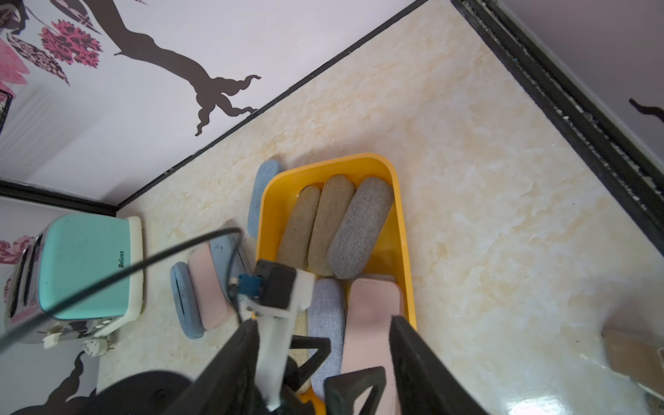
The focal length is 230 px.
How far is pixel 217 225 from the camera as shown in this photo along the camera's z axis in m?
0.580

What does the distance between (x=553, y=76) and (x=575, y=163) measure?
16.8 centimetres

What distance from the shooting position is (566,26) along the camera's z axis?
0.357 m

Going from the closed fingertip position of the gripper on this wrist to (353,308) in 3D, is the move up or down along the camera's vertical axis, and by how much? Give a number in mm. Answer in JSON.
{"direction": "down", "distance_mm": 87}

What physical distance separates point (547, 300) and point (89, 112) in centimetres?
92.6

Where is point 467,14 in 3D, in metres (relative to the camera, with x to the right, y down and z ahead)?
(0.286, -0.349, 0.465)

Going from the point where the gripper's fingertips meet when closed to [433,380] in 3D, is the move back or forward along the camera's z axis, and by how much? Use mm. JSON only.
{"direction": "back", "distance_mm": 35}

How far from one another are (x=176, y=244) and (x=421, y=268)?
1.995 ft

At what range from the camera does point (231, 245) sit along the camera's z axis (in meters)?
0.505

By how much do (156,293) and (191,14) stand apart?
1.997ft

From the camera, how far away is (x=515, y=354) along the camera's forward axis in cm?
29.3

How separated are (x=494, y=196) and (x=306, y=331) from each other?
0.351 meters

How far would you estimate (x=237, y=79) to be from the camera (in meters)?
0.574

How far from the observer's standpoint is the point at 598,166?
0.317 meters

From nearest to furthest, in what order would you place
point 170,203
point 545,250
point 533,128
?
point 545,250, point 533,128, point 170,203

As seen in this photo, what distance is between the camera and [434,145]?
0.409m

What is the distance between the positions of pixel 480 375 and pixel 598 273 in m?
0.184

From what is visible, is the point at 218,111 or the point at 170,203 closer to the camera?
the point at 218,111

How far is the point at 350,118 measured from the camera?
1.644 ft

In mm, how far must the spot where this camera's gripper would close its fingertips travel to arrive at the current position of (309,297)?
122

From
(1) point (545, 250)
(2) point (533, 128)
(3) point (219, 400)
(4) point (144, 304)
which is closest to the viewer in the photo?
(3) point (219, 400)

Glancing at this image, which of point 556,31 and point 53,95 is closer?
point 556,31

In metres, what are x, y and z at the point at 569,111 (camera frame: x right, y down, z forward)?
(0.377, -0.129, 0.357)

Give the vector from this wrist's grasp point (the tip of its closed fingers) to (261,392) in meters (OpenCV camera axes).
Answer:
(-0.050, 0.087, 0.084)

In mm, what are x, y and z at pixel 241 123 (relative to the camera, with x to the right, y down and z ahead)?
(-241, -212, 678)

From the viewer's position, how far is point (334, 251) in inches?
13.75

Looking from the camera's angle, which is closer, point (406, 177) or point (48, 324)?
point (406, 177)
